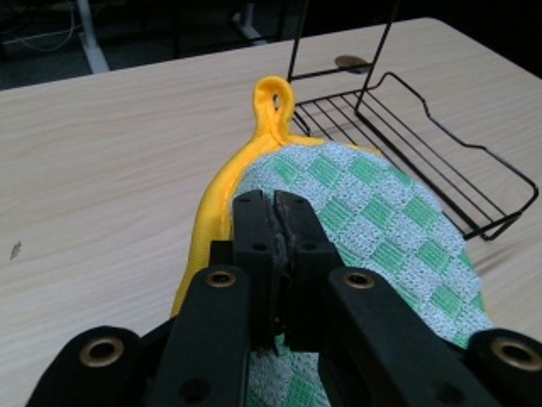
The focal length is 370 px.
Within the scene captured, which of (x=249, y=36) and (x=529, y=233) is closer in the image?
(x=529, y=233)

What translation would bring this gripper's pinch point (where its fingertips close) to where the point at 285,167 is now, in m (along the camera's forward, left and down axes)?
(0.016, -0.006, -0.020)

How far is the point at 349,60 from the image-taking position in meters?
0.526

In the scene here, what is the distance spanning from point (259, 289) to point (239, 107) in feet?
1.198

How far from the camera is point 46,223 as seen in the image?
0.286 m

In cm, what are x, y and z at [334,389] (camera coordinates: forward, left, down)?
(7.4, -1.2, 3.7)

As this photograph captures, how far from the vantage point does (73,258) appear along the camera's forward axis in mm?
270

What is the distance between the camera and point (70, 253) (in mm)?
272

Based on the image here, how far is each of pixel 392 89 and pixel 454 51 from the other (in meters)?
0.176

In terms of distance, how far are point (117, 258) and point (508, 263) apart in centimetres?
32.6

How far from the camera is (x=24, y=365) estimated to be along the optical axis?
21.9cm

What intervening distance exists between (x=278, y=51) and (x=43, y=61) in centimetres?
144.2

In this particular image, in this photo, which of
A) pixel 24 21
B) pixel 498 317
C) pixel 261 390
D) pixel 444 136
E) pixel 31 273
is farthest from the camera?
pixel 24 21

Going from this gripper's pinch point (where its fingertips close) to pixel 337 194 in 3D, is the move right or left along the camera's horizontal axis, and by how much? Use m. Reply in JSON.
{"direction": "right", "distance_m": 0.024}

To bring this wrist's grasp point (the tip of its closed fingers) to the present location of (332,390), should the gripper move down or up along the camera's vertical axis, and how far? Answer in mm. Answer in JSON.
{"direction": "down", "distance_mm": 30}

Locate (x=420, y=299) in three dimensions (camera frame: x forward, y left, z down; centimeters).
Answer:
(12.1, -4.7, 3.0)

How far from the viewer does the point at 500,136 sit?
45.4cm

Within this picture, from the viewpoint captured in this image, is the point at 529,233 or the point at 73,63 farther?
the point at 73,63

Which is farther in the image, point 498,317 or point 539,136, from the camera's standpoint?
point 539,136

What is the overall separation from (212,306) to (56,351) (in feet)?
0.734

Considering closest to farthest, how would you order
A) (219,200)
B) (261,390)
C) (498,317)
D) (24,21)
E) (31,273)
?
(261,390), (219,200), (31,273), (498,317), (24,21)

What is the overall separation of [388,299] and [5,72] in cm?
182.8

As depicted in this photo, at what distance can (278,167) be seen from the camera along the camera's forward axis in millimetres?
130

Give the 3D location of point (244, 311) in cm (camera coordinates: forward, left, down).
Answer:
(6.2, 0.5, 1.8)

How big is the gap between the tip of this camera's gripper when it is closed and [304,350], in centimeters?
4.0

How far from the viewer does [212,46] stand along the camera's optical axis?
1697 millimetres

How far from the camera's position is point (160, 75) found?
17.23 inches
